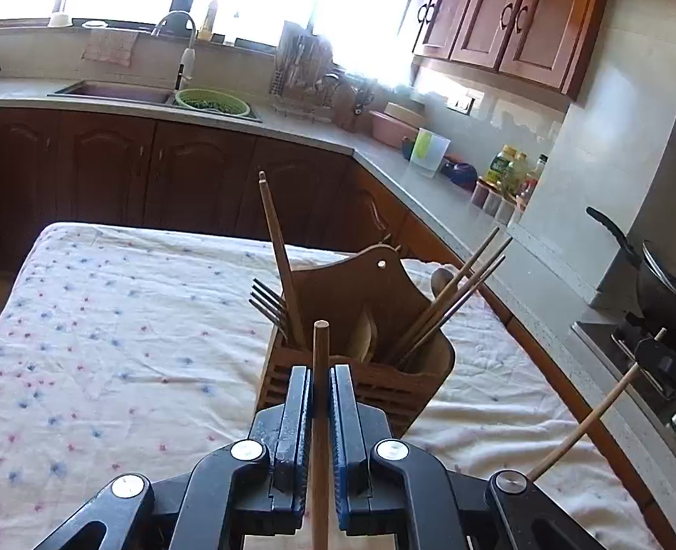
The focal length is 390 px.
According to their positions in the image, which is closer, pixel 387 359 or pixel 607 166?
pixel 387 359

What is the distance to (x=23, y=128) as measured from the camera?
92.0 cm

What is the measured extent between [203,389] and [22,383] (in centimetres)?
18.6

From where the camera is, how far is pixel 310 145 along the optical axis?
4.382 feet

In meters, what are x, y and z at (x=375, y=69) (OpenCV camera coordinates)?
(0.210, -1.087, 1.848)

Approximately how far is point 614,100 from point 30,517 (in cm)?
128.8

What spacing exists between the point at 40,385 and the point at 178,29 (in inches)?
67.33

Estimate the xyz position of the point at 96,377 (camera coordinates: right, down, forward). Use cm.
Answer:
(-23.2, 9.9, 31.1)

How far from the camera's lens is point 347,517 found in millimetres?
63

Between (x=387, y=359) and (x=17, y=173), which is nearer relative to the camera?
(x=387, y=359)

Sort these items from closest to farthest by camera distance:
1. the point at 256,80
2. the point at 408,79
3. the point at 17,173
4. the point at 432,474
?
the point at 432,474
the point at 17,173
the point at 256,80
the point at 408,79

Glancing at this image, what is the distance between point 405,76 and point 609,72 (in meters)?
1.393

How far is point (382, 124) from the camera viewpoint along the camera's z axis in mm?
1719

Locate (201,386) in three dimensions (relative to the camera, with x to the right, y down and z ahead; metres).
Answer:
(-0.134, 0.111, 0.356)

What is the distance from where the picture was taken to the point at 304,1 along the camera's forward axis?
63.82 inches

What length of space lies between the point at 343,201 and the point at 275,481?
54.89 inches

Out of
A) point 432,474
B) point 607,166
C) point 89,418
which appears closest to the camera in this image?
point 432,474

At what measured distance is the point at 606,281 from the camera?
794 mm

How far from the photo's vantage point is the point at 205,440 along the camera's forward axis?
30.6cm

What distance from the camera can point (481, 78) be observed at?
1.425 m

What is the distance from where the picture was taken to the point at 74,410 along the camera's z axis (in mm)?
271

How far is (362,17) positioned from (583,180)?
1.529 m

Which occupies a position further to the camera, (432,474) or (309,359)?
(309,359)
